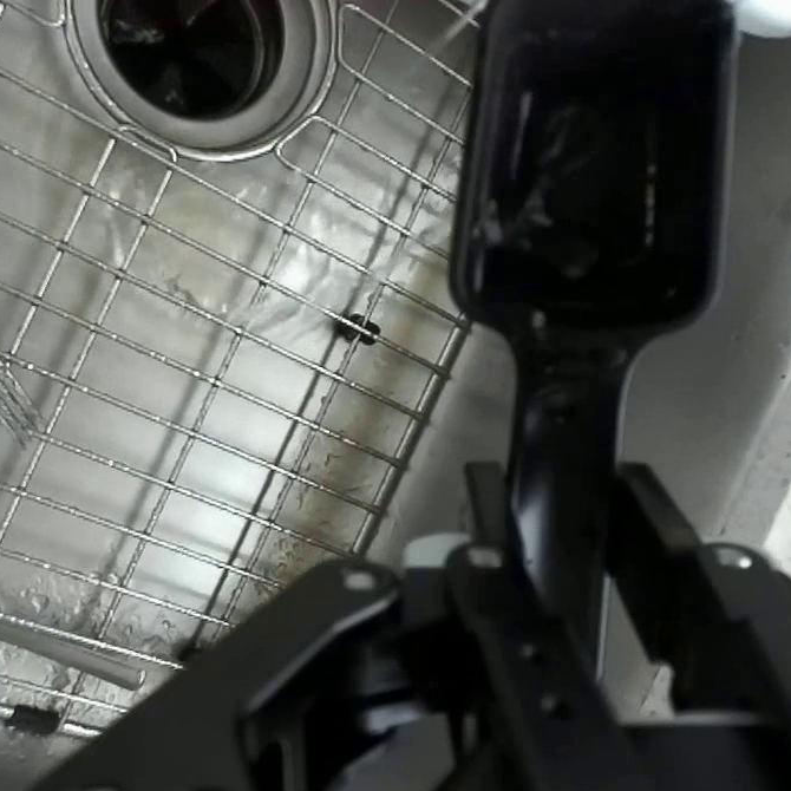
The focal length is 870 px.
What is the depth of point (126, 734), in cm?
9.0
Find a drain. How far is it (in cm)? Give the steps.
Position in the image: (204, 69)
Edges: (84, 79), (328, 79)
Size in pixels = 328 − 84 = 244 px
True size ≈ 11.5 cm
Distance = focal length × true size / size in pixels = 870 × 11.5 / 244 = 41.0 cm
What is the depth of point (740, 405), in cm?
29.6
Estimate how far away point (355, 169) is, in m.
0.439
